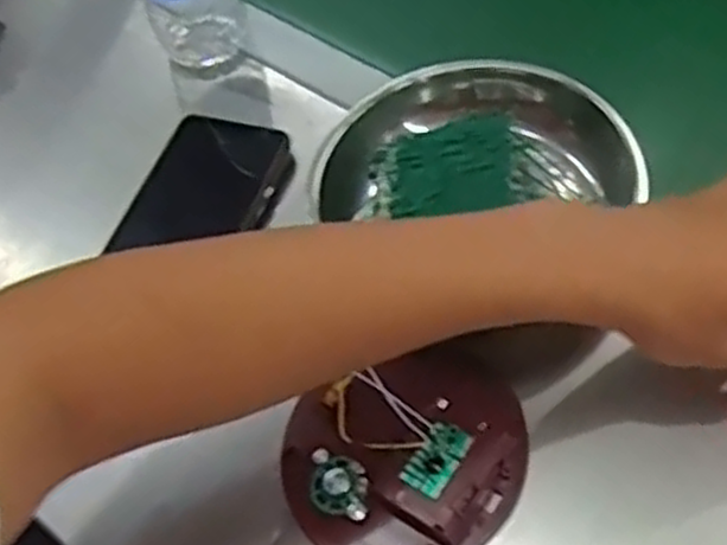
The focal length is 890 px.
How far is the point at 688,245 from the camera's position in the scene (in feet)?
1.208

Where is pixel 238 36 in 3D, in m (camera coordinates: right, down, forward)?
(-0.086, -0.168, 0.641)

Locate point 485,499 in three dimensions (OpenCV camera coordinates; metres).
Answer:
(0.060, 0.109, 0.434)

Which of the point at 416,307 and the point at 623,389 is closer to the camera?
the point at 416,307

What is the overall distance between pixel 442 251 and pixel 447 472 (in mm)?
119

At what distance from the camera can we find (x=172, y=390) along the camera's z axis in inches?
15.04

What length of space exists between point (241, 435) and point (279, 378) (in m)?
0.106

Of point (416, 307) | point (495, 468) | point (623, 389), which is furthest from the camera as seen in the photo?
point (623, 389)

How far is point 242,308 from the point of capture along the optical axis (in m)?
0.380

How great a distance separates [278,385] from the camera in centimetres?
39.1

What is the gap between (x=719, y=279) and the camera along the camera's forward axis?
36.1 centimetres

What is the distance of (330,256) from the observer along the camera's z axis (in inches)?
14.91

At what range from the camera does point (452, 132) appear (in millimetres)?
547

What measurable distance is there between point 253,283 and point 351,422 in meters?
0.113

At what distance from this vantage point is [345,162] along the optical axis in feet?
1.793

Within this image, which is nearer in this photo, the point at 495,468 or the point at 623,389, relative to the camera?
the point at 495,468

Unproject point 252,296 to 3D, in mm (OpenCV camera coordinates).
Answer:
(-44, 9, 379)

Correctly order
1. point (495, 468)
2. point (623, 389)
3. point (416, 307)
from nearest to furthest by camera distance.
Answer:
point (416, 307)
point (495, 468)
point (623, 389)

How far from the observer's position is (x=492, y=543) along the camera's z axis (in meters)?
0.429

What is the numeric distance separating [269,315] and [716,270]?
0.619 feet

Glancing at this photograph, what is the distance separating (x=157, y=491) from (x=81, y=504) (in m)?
0.036

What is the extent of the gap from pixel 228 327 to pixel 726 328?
0.212 m
